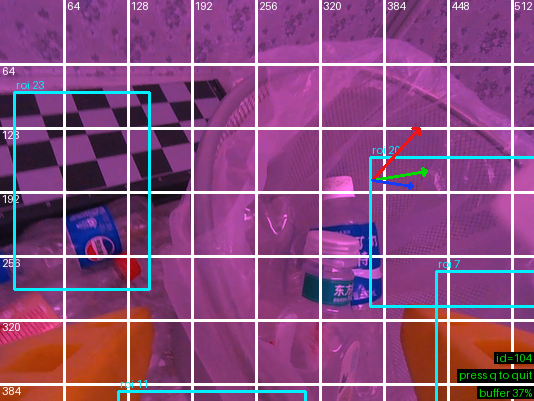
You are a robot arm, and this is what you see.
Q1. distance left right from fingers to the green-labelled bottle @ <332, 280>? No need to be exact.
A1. Looks like 41 millimeters right.

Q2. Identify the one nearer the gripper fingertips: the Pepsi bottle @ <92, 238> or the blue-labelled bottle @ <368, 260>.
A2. The blue-labelled bottle, it's closer.

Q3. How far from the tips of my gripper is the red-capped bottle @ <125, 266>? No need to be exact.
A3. roughly 284 millimeters

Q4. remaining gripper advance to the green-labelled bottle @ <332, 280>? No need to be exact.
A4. 118 millimeters.

